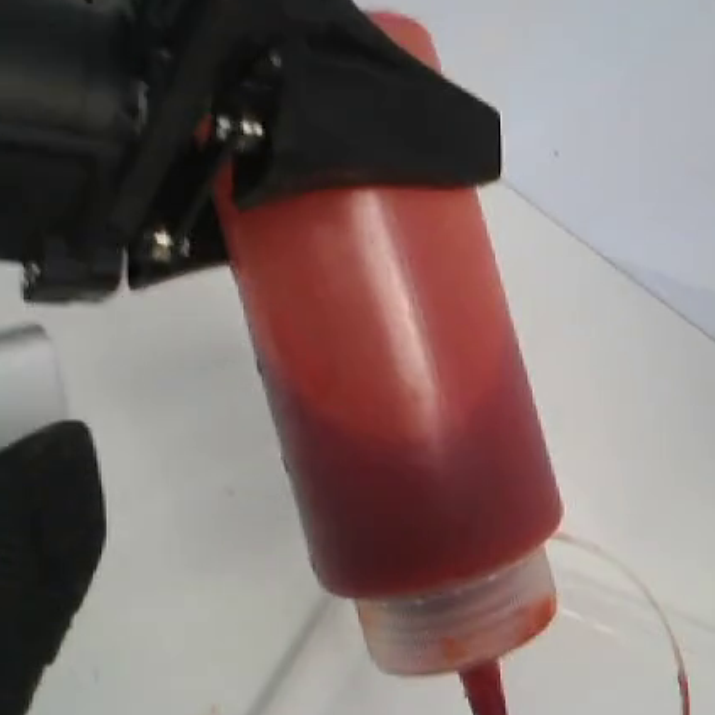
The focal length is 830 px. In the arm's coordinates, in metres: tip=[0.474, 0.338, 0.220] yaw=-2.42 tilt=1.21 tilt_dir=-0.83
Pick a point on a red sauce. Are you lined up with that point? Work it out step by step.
Red sauce: pixel (420, 513)
Where the gripper would land, going straight down: (437, 677)
Gap right in the image ≈ -0.003 m
Gap up in the image ≈ 0.020 m
Image right, in the arm's axes = (cos(yaw), sin(yaw)) = (cos(-2.42), sin(-2.42)) = (-0.751, -0.661)
Image up, in the arm's axes = (-sin(yaw), cos(yaw)) = (0.661, -0.751)
Move = gap right × image right + gap up × image up = -0.003 × (-0.751, -0.661) + 0.020 × (0.661, -0.751) = (0.015, -0.013) m
New position = tip + move = (0.474, 0.338) + (0.015, -0.013) = (0.489, 0.325) m
Distance to move = √(0.015² + (-0.013)²) = 0.01985 m
Lined up (within 0.02 m)? 0.01985 < 0.02, so yes
